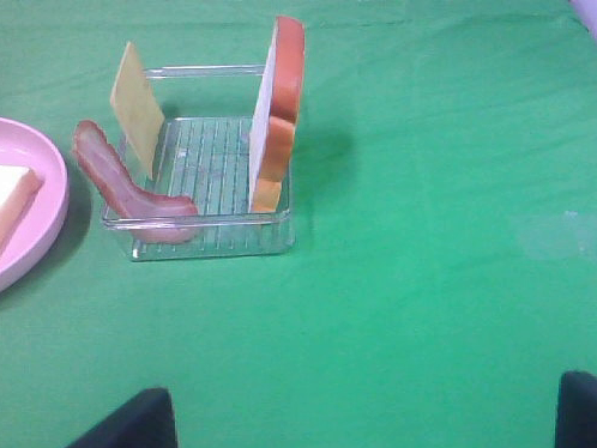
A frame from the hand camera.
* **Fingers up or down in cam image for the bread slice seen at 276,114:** Up
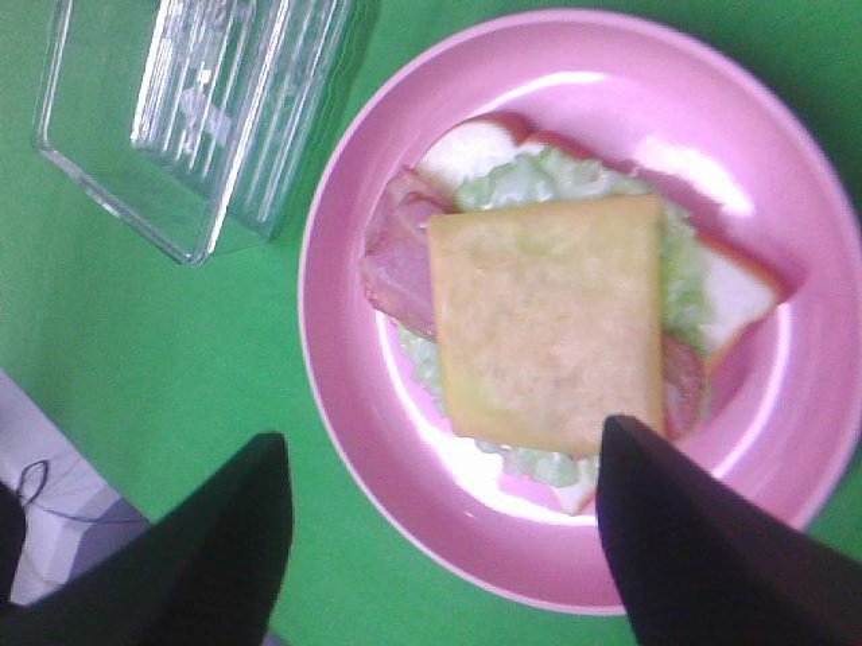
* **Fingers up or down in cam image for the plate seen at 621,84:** Up
